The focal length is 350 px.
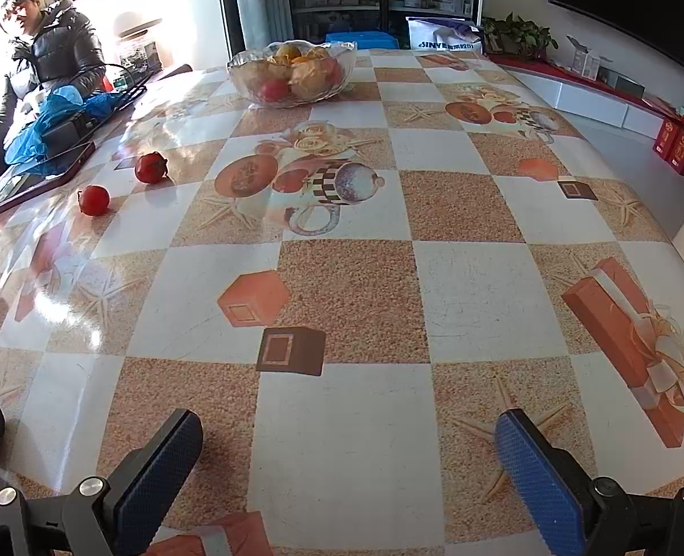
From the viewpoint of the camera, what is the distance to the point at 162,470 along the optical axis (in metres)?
0.076

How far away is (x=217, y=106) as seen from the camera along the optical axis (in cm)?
31.8

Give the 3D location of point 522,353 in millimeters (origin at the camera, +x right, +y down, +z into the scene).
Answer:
(71, 29, 123)

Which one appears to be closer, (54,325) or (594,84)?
(54,325)

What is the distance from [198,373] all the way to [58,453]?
0.256 ft

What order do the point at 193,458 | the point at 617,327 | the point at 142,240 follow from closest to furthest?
the point at 193,458 < the point at 617,327 < the point at 142,240

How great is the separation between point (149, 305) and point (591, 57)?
2386 millimetres

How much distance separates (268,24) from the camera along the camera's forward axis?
3.754 ft

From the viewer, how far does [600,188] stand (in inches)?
7.58

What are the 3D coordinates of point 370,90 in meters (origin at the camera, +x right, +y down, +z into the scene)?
(0.028, -0.189, 0.317)

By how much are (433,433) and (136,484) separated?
0.092 meters

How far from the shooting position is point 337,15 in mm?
1380

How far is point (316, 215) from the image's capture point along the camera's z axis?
18.2 cm

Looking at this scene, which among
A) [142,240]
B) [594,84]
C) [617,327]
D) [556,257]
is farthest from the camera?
[594,84]

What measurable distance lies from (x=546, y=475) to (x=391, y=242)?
4.84 inches

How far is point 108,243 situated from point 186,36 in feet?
4.750

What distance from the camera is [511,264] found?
0.506 ft

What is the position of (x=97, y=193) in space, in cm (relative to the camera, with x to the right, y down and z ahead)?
(-16.8, -6.3, 19.6)

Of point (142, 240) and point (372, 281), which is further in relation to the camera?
point (142, 240)

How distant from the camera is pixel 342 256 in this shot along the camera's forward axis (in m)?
0.162

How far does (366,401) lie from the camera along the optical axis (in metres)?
0.115

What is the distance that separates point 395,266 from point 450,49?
1.570 meters
